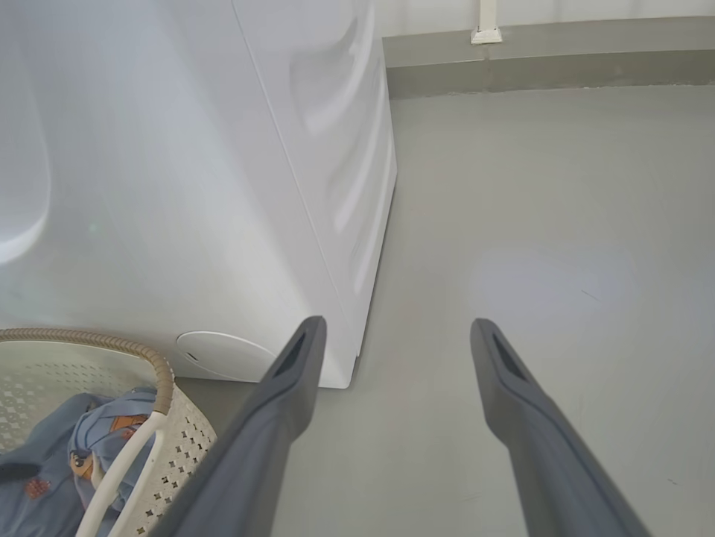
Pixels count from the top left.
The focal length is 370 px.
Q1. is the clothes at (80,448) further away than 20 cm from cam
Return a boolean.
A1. true

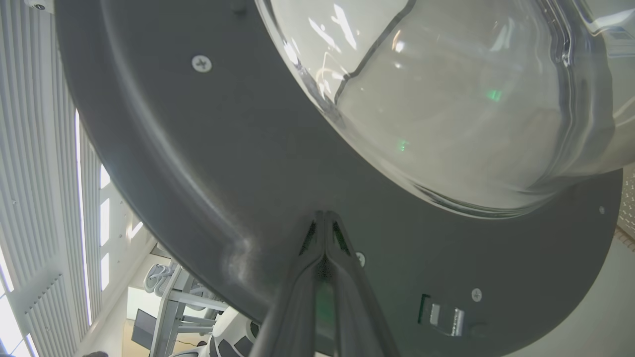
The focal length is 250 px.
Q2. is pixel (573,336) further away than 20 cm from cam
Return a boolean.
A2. true

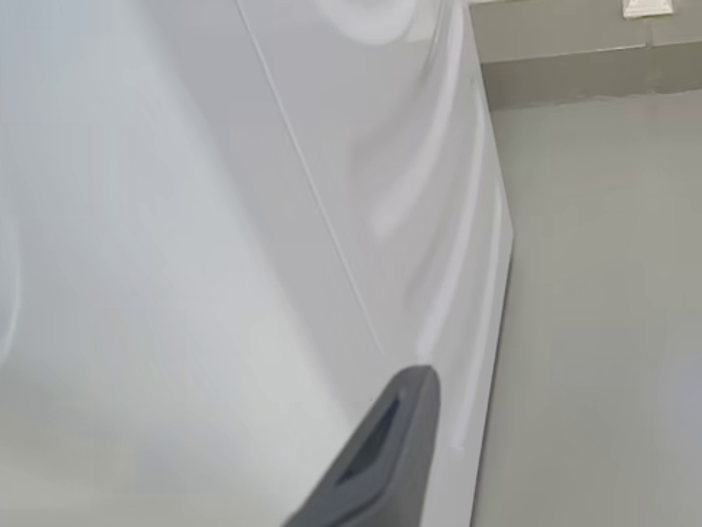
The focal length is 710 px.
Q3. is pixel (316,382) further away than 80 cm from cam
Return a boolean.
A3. false

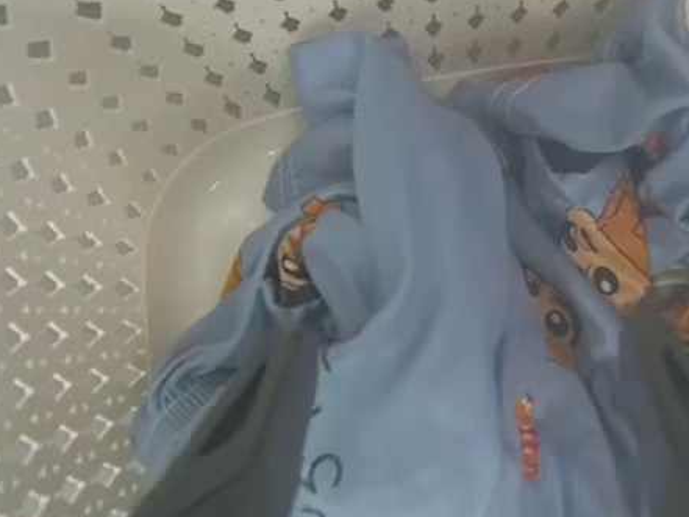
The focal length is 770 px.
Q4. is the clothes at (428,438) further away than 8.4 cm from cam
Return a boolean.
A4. true

